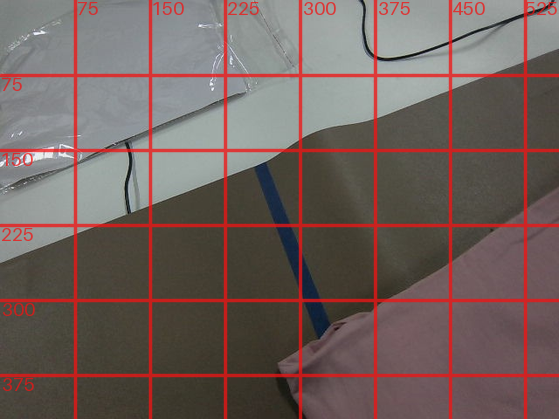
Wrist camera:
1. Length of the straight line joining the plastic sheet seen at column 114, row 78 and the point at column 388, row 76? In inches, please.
About 14.2 inches.
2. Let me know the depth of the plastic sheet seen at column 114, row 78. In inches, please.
About 21.8 inches.
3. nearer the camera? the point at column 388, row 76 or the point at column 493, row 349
The point at column 493, row 349.
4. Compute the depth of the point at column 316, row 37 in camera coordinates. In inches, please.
About 20.9 inches.
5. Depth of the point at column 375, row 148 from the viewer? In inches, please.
About 11.8 inches.
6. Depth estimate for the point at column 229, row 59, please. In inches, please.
About 21.1 inches.
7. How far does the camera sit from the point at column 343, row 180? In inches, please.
About 11.5 inches.
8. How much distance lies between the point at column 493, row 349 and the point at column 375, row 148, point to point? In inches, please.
About 6.0 inches.
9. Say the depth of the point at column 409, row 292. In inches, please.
About 9.5 inches.
